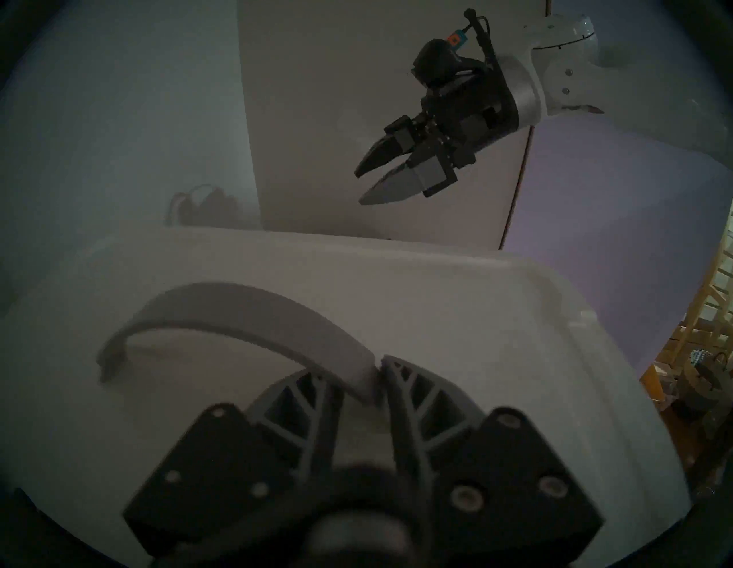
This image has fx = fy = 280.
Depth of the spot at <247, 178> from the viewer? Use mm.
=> 573
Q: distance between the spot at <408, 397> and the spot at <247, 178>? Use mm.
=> 608
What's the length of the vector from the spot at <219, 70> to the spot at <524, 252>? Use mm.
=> 645
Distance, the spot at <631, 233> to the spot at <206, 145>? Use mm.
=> 776
